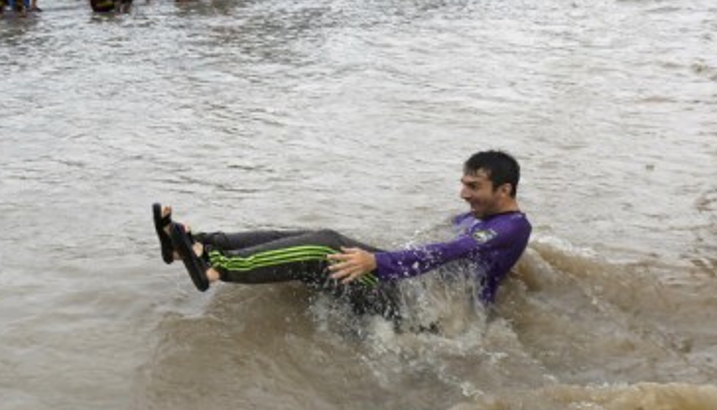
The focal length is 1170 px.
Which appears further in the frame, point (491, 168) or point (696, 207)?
point (696, 207)

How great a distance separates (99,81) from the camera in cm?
1227

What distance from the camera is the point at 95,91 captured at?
11.7 metres

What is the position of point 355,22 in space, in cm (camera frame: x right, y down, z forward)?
(-5, -287, 1846)

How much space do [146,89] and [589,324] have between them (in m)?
7.20

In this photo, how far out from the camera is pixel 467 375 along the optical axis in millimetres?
4936

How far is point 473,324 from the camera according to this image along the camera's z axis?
212 inches

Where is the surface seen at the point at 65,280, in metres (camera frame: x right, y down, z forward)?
(-1.50, 0.39, 5.96)

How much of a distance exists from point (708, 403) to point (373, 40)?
39.0 ft

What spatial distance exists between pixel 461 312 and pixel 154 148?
4.31m

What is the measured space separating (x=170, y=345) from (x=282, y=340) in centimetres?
50

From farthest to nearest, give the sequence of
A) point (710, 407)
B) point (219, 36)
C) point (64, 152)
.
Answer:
point (219, 36)
point (64, 152)
point (710, 407)

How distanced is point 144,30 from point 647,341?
13.1 metres

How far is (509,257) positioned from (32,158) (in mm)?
4531

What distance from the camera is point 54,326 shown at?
5.36m

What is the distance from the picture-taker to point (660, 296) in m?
5.96

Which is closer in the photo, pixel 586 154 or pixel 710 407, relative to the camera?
pixel 710 407

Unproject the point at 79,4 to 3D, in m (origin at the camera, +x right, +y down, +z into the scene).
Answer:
(-5.18, -3.71, 21.58)

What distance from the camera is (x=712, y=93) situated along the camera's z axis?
11634mm

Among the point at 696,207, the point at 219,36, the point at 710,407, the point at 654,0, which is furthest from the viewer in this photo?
the point at 654,0

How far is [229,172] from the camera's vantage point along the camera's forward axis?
27.2 ft

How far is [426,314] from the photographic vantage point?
17.4ft
